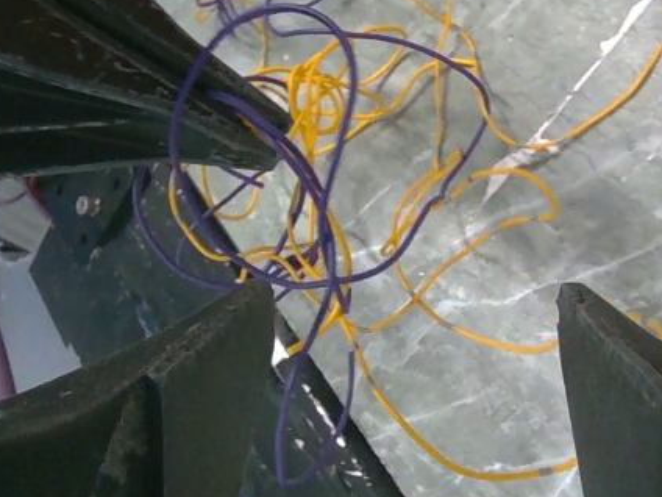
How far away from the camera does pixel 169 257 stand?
14.09 inches

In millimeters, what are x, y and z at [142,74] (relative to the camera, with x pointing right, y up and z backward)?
(-42, 40, -159)

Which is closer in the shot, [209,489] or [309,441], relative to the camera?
[209,489]

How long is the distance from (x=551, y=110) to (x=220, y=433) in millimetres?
161

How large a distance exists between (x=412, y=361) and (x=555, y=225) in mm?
77

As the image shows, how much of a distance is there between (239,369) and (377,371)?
0.148m

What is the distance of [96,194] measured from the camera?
0.394 meters

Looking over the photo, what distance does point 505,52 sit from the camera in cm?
23.7

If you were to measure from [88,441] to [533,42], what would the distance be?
20.3 cm

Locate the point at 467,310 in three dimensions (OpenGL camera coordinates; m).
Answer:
(0.050, -0.022, -0.244)

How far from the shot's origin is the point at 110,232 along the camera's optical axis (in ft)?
1.274

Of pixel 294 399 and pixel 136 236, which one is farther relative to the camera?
pixel 136 236

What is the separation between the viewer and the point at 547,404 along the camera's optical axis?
0.221 metres

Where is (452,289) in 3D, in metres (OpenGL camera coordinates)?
(0.045, -0.015, -0.248)

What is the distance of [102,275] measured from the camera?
39.2 centimetres

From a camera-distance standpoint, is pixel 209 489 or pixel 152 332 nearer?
pixel 209 489

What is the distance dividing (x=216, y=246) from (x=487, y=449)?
0.538 ft

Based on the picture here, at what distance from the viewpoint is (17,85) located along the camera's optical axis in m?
0.166

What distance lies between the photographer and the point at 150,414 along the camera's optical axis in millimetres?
92

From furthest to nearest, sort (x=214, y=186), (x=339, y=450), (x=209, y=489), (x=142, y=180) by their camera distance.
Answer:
(x=142, y=180), (x=214, y=186), (x=339, y=450), (x=209, y=489)

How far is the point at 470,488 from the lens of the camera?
0.785 feet

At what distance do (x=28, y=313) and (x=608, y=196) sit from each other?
35.9 cm

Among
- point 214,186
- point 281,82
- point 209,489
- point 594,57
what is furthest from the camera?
point 214,186
